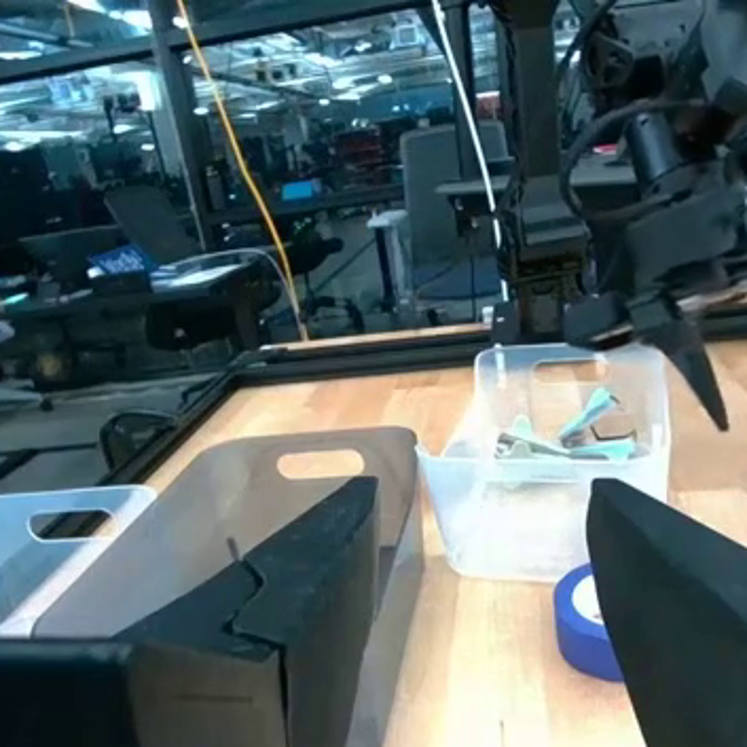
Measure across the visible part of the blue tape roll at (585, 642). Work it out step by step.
Physical size ≈ 5.3 cm
Opposite edges: (566, 577), (594, 677)
Size in the image = √((594 − 566)² + (677 − 577)²) = 104 px
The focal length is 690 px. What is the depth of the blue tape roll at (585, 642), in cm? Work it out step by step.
Distance from the camera = focal length × physical size / size in the image = 690 × 5.3 / 104 = 35.2 cm
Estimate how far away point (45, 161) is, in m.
3.601
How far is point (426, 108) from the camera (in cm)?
343.4
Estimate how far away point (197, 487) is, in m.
0.436
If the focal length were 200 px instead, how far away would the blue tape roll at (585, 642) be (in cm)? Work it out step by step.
Distance from the camera = focal length × physical size / size in the image = 200 × 5.3 / 104 = 10.2 cm
